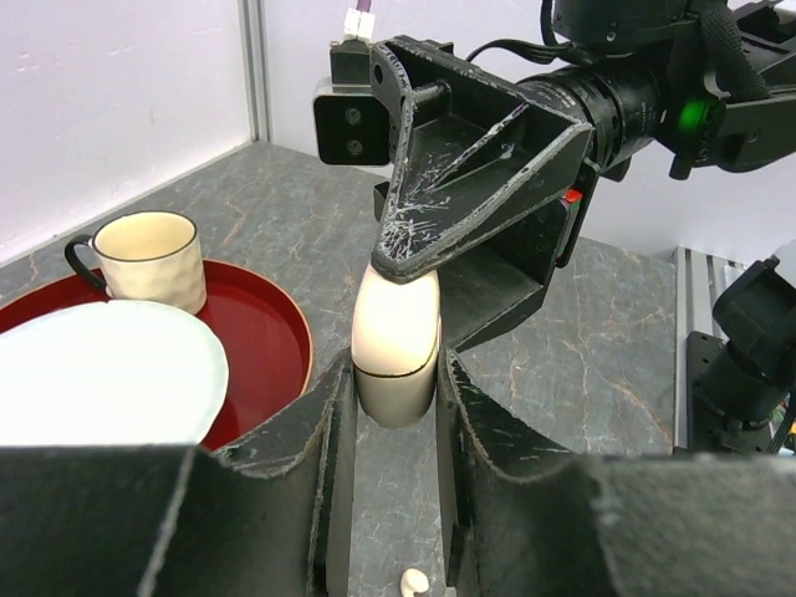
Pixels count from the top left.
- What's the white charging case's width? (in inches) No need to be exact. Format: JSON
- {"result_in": 1}
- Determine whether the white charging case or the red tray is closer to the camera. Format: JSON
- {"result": "white charging case"}
